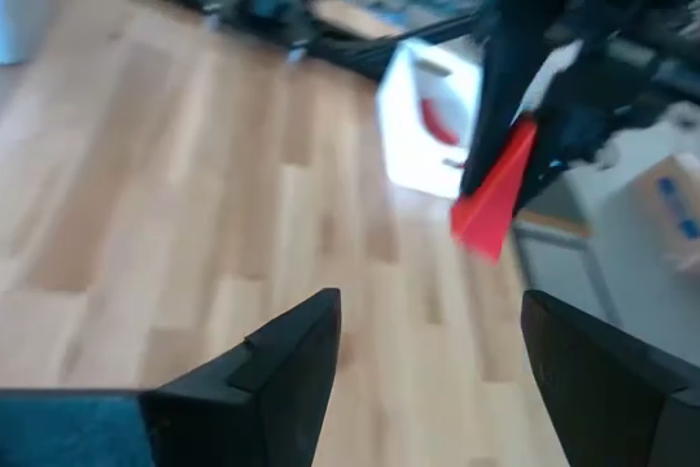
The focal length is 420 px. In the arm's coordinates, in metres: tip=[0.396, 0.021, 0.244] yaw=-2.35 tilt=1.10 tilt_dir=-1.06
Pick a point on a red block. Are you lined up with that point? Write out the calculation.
Red block: pixel (493, 192)
Spot straight below the gripper: below the picture
Error right in the picture ≈ 0.046 m
Error up in the picture ≈ 0.081 m
Picture right, in the arm's axes = (cos(yaw), sin(yaw)) = (cos(-2.35), sin(-2.35)) = (-0.703, -0.711)
Picture up, in the arm's axes = (-sin(yaw), cos(yaw)) = (0.711, -0.703)
Move = error right × picture right + error up × picture up = 0.046 × (-0.703, -0.711) + 0.081 × (0.711, -0.703) = (0.025, -0.090) m
Target = tip + move = (0.396, 0.021) + (0.025, -0.090) = (0.421, -0.069) m
Length of the move = √(0.025² + (-0.090)²) = 0.093 m
Lined up (within 0.02 m)? 0.093 ≥ 0.02, so no
